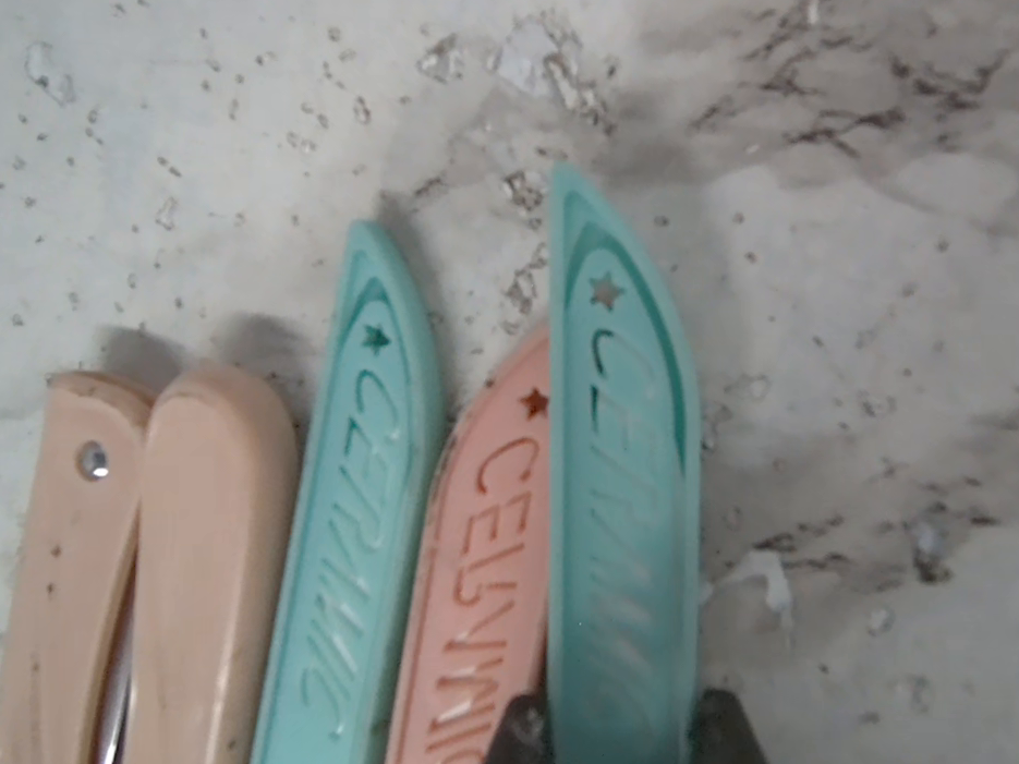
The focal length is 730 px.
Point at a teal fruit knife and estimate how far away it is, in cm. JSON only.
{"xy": [620, 520], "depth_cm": 8.9}
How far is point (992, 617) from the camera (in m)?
0.091
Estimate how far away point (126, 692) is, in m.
0.113
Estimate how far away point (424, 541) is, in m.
0.103
